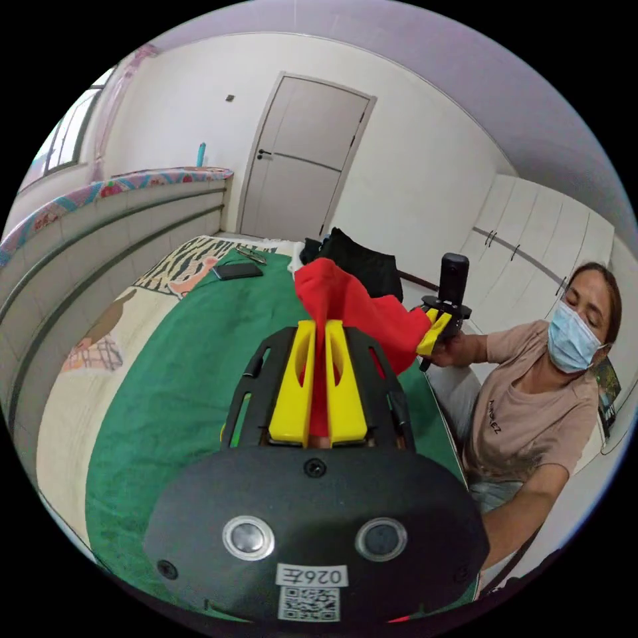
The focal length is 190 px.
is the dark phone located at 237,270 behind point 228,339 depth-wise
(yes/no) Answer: yes
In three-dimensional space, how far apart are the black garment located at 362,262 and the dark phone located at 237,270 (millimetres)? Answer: 468 mm
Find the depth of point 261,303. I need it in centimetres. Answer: 50.7 cm
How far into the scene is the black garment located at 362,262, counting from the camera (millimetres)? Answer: 711 mm
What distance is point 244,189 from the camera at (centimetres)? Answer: 165.2 cm
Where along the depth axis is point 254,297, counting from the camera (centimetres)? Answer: 51.8 cm
